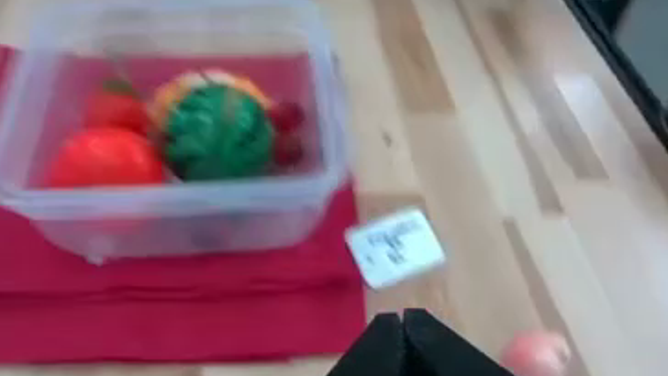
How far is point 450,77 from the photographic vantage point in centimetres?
46.3

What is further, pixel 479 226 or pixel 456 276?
pixel 479 226

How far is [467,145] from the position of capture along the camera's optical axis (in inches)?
16.21

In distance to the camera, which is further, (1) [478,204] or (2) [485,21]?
(2) [485,21]

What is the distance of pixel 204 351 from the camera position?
11.35 inches

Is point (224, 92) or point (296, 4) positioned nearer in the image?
point (224, 92)

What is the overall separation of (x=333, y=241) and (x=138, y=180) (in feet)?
0.353

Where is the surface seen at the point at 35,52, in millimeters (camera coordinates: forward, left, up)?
(333, 163, 74)

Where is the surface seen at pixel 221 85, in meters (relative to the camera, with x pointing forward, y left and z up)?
(0.331, 0.061, 0.055)

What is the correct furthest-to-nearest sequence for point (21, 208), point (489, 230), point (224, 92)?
1. point (489, 230)
2. point (224, 92)
3. point (21, 208)

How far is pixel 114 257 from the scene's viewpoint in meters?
0.318

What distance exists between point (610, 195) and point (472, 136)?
99 millimetres

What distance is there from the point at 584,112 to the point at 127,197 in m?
0.337

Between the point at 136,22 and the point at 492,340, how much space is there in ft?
0.922

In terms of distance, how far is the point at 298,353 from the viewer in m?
0.291

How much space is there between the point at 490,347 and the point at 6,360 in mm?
240

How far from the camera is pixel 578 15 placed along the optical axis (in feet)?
1.783

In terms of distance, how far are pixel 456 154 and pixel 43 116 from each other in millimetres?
252

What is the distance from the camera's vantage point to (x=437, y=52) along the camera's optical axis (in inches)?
19.22

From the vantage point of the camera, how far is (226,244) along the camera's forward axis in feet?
1.043

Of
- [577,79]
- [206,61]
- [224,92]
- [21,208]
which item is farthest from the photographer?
[577,79]

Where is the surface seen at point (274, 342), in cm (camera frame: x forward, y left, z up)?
(29.3, 3.0, -7.7)

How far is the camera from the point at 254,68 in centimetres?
40.7
